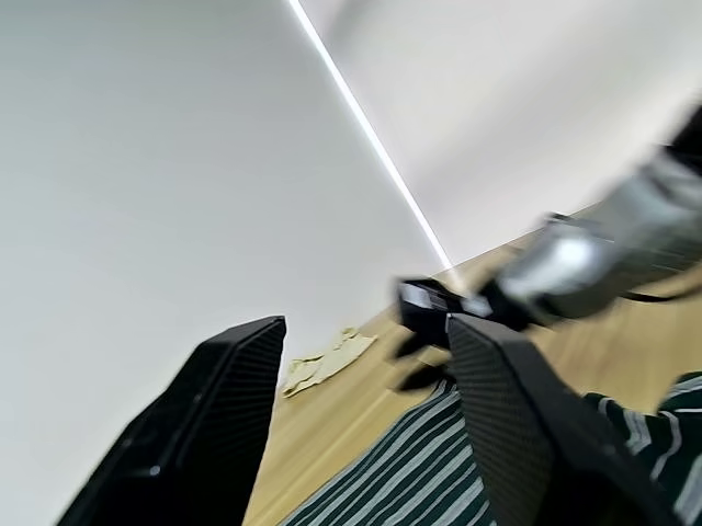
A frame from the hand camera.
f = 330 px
Depth reading at the spot at (354, 450) in cm? Round it. Format: JSON
Answer: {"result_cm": 37}
The spot at (654, 338) and the spot at (485, 183): which of them is farther from the lens? Format: JSON
Answer: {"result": "spot at (485, 183)"}
Compute the depth of the spot at (331, 315) in camera coordinates. Use cm. Round it. Format: JSON
Answer: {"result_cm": 80}
distance from camera to the spot at (244, 374) in cm? Round it. Format: JSON
Answer: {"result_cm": 7}
Any idea how far the spot at (244, 374) is from the spot at (354, 450) in cm? Round it. Format: JSON
Answer: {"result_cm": 35}
I'm trying to tell which is farther from the camera, the spot at (648, 164) or the spot at (262, 199). Format: JSON
Answer: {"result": "spot at (262, 199)"}
